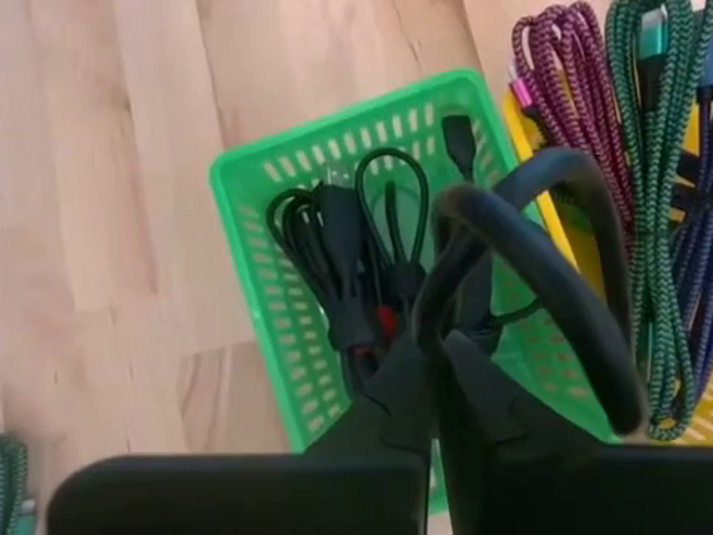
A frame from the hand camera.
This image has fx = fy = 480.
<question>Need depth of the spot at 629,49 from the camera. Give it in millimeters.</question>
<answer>164 mm</answer>
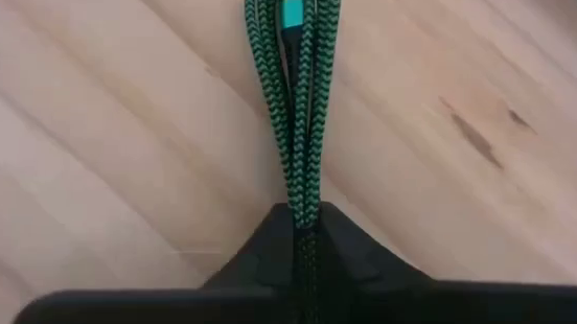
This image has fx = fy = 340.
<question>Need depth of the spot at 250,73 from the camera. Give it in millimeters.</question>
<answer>109 mm</answer>
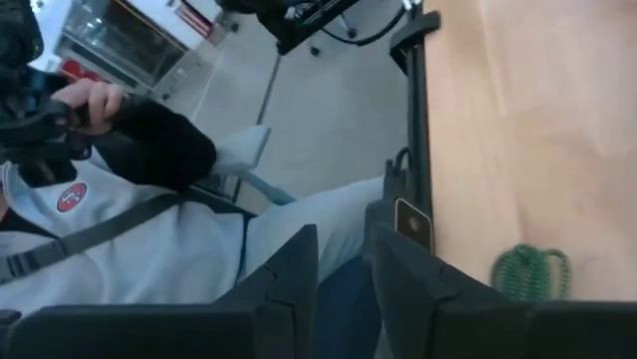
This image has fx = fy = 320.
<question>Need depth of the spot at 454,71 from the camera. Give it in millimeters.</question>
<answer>299 mm</answer>
